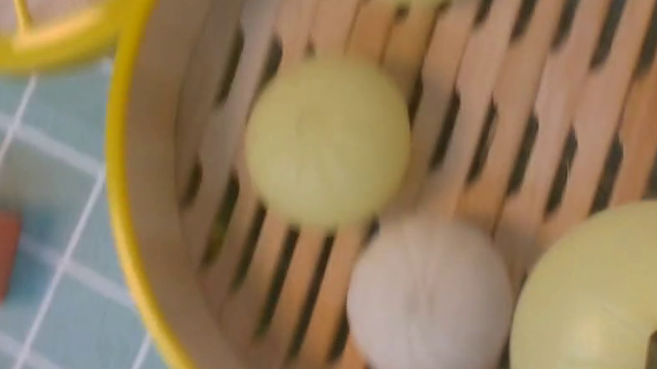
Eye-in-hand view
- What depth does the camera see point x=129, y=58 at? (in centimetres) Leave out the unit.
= 26.1
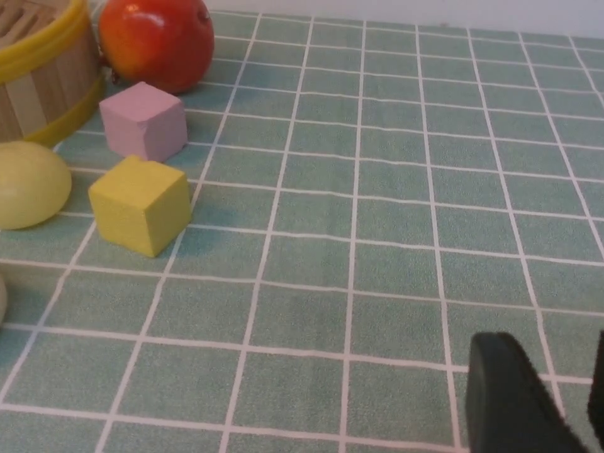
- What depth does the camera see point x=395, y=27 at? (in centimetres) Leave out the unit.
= 52.4
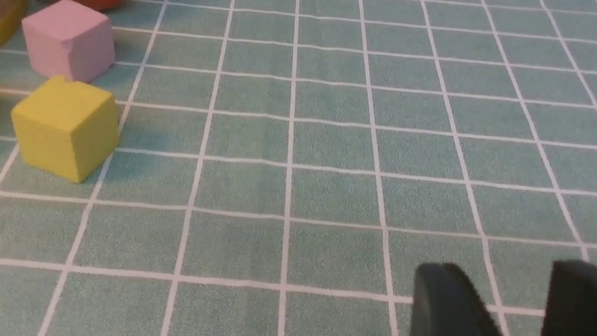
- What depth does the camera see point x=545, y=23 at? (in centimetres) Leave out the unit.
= 45.8
